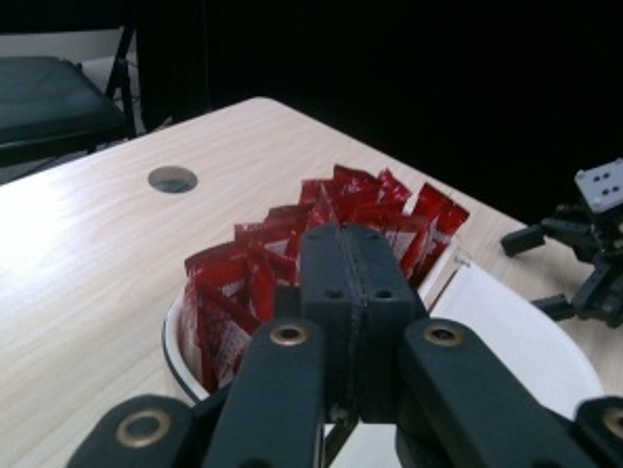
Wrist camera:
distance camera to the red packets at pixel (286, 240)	18.5 centimeters
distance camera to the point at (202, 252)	16.2 centimeters
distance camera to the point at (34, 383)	27.0 centimeters
